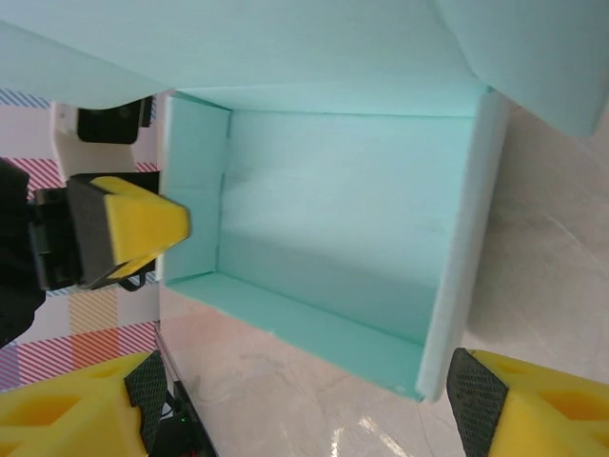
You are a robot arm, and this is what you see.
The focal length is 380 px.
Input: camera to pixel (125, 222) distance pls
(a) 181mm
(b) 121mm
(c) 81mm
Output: a
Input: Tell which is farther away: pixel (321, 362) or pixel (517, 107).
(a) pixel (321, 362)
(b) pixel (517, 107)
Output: a
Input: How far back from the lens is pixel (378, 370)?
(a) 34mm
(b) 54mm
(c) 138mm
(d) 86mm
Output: c
